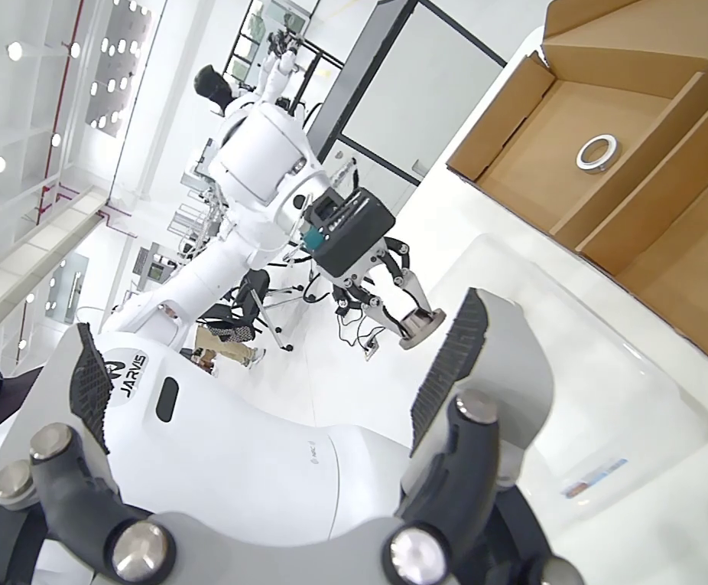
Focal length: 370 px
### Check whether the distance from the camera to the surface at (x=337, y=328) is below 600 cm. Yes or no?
Yes

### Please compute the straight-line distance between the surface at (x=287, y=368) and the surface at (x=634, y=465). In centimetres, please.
Around 309.0 cm

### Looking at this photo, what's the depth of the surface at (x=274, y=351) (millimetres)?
Around 3729 mm

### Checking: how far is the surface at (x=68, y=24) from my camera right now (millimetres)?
Around 3660 mm

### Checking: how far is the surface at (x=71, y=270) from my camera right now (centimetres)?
Around 467.0 cm

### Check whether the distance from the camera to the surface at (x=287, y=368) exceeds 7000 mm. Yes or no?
No

